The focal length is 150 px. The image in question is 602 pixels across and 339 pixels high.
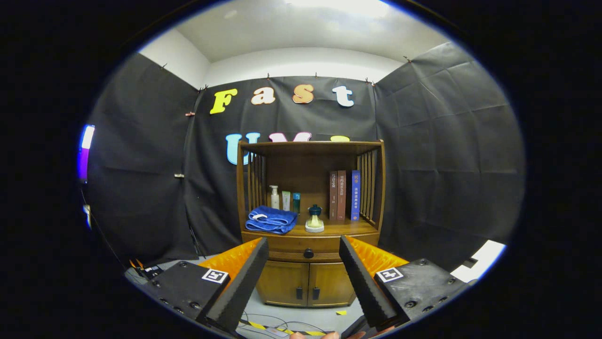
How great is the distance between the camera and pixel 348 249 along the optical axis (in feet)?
0.367

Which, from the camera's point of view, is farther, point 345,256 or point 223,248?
point 223,248

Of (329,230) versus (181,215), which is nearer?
(329,230)

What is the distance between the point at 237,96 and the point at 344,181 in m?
1.428

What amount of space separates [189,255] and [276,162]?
1.340 m

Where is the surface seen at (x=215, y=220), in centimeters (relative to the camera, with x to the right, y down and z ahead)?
(-82.7, 46.9, 119.9)

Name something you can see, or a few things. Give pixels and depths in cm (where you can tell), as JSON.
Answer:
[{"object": "countertop", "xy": [348, 229], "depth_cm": 57.1}, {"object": "small lidded pot", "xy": [314, 219], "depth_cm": 58.4}, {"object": "wooden cabinet", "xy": [310, 278], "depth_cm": 54.7}, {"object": "drawer", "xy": [291, 250], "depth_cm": 54.8}, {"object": "folded blue towel", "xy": [272, 219], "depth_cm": 57.0}, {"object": "floor", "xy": [301, 310]}]

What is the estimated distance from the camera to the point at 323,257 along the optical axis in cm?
54.2

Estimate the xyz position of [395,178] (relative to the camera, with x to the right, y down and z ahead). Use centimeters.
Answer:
(69.7, 2.5, 103.8)

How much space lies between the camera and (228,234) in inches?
48.30

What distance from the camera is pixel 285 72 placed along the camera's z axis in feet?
4.537

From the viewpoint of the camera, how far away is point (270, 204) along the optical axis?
863 millimetres

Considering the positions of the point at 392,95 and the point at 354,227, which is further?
the point at 392,95

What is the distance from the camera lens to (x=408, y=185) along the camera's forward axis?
0.909m

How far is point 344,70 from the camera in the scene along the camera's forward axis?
1396 millimetres

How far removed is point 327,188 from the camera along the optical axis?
2.845ft

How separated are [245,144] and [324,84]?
1.307 metres

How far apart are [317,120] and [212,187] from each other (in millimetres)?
1160
